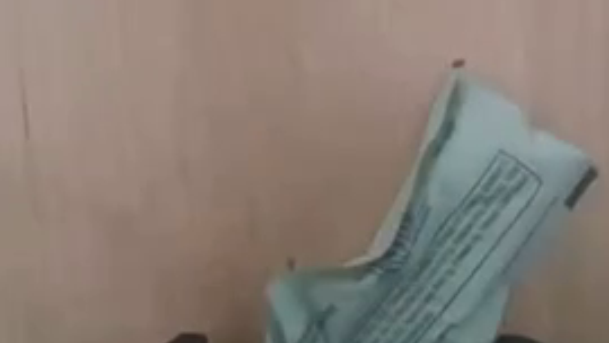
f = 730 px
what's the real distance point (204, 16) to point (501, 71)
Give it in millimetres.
About 42 millimetres apart.
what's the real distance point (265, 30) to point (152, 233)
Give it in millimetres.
About 32 millimetres apart.
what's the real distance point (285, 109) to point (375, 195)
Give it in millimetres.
About 17 millimetres apart.
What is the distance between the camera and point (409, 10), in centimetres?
It's about 10.4 centimetres away.
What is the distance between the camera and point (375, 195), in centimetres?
10.3 centimetres, roughly.
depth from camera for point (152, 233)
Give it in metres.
0.104 metres, roughly.
